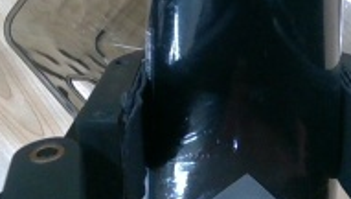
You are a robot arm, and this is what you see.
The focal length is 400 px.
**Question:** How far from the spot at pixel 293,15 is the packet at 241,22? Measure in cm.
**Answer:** 1.0 cm

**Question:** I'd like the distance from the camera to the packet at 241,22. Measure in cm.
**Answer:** 7.4 cm

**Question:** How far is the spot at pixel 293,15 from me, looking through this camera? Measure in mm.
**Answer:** 74 mm

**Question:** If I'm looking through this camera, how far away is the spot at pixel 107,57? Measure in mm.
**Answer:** 264 mm

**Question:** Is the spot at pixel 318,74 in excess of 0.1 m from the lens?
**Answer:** no

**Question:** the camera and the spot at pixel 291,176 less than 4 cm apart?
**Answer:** no

